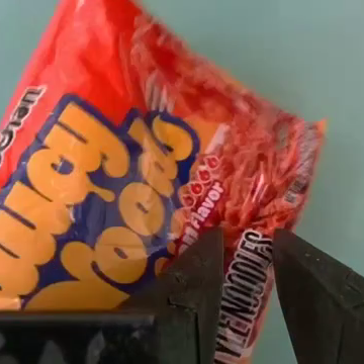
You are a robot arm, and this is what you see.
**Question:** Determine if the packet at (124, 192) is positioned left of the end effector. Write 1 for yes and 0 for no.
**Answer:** 1

